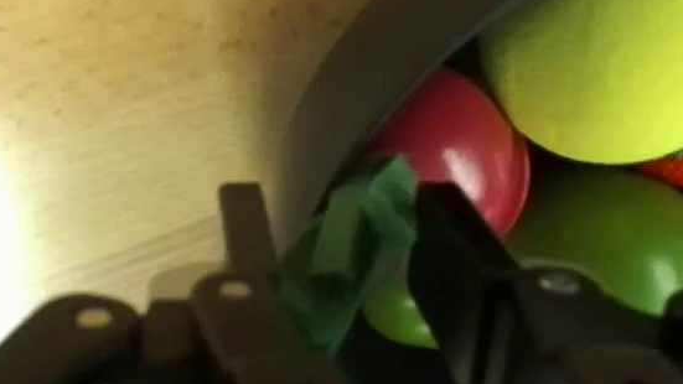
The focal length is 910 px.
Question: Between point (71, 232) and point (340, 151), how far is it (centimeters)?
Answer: My estimate is 9.7 centimeters.

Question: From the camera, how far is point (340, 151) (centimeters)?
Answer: Roughly 17.2 centimeters.

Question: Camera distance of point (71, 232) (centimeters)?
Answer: Somewhere near 23.5 centimeters.

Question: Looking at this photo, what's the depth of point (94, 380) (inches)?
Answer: That's 4.2 inches.

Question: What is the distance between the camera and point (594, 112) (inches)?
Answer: I'd estimate 8.1 inches.

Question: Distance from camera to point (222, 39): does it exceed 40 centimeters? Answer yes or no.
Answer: No

